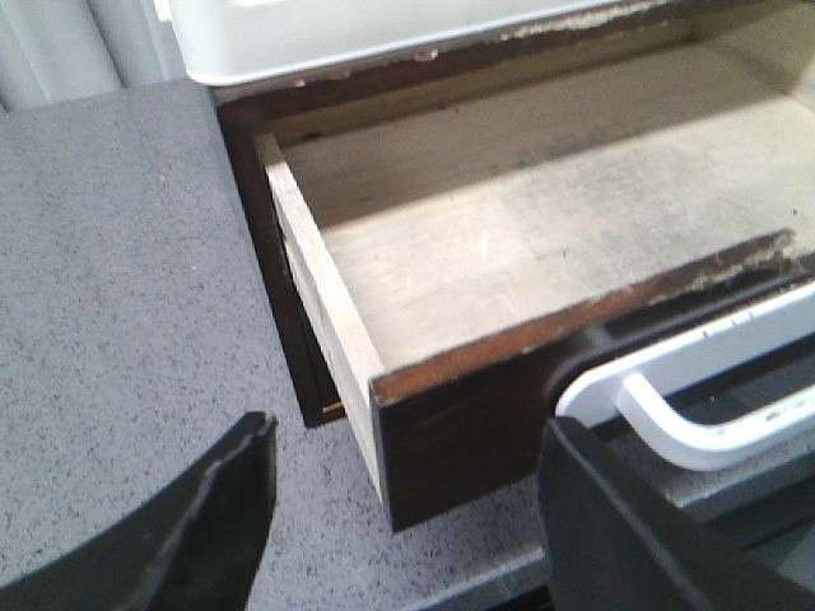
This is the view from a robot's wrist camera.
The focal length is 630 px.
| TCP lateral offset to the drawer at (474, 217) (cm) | right 4 |
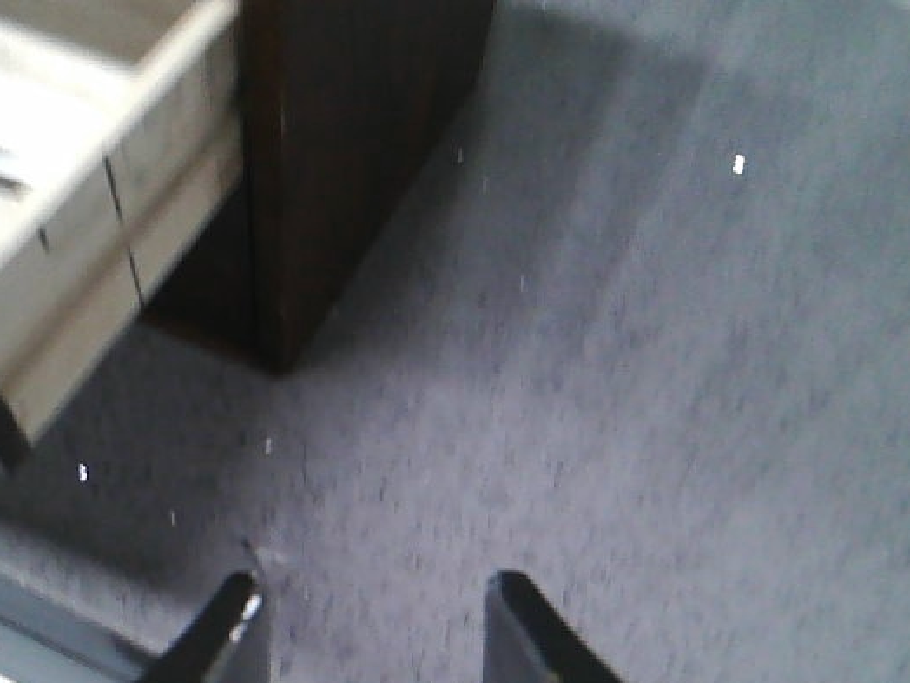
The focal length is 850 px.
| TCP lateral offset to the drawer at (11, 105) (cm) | left 12 |
